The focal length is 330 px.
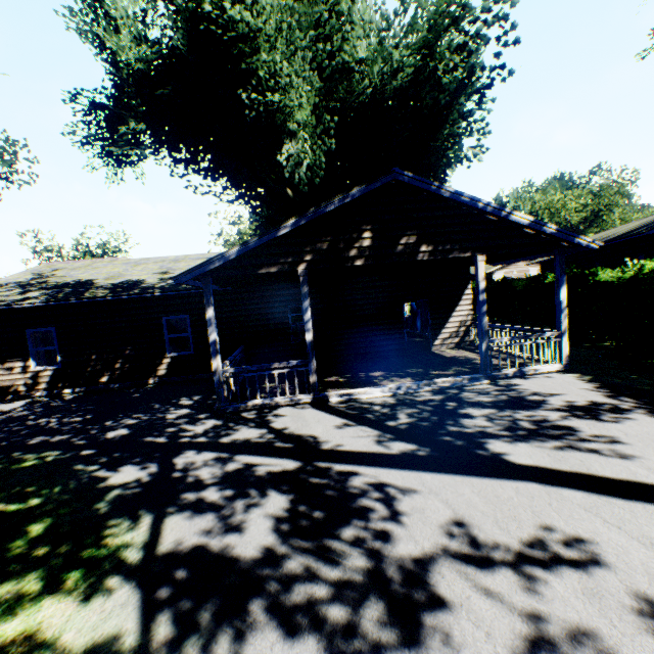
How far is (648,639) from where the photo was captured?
2.48 meters

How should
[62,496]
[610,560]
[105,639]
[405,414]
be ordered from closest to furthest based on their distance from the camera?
[105,639] < [610,560] < [62,496] < [405,414]

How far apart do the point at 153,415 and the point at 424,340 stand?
13.1 m

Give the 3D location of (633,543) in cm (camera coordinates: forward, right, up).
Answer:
(336, 315, -222)

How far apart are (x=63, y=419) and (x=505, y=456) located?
11.4m

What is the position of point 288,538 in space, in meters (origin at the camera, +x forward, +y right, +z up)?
(3.89, -0.46, -2.51)

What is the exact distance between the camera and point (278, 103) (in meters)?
15.5

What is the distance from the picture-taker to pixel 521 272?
149 ft

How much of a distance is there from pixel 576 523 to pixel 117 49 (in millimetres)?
28177

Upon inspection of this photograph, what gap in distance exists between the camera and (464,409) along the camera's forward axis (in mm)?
7457

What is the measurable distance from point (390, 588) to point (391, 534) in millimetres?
701

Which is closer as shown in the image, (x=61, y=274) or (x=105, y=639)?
(x=105, y=639)

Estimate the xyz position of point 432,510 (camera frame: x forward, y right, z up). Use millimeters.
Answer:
(4141, 1339, -2323)

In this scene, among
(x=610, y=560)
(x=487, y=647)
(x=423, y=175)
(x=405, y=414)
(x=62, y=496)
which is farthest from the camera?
(x=423, y=175)

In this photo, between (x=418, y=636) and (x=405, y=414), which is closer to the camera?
(x=418, y=636)

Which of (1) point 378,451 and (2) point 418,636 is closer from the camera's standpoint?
(2) point 418,636

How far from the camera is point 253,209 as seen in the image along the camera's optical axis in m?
27.5

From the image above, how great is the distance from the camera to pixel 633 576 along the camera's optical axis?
2.99m

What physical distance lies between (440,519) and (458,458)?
62.6 inches

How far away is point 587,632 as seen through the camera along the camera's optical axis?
2.56 meters

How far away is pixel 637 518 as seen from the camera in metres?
3.69

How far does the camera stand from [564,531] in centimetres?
360

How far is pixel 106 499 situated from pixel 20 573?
139cm
